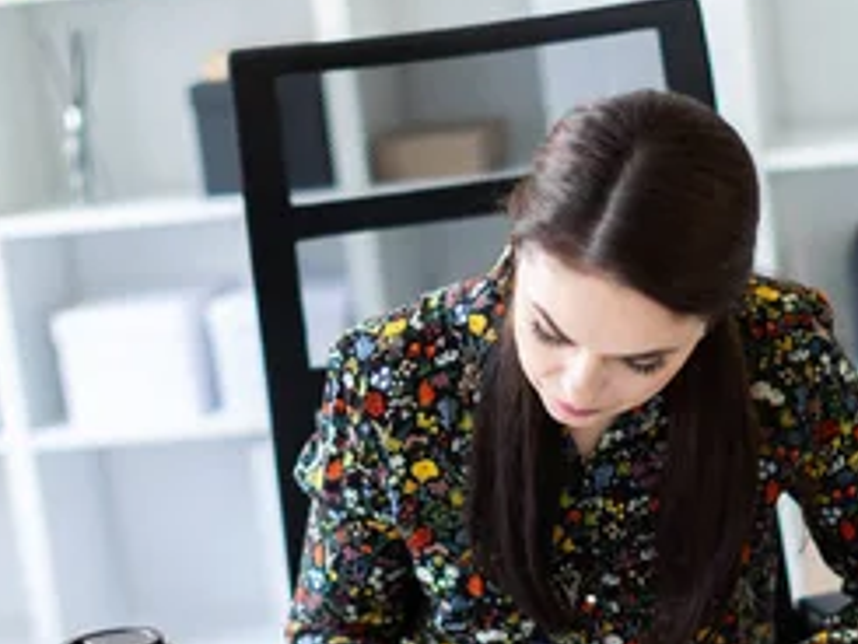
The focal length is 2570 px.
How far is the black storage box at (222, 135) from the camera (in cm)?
327.0
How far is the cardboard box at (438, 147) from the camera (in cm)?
320.3
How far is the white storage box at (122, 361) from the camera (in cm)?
342.0
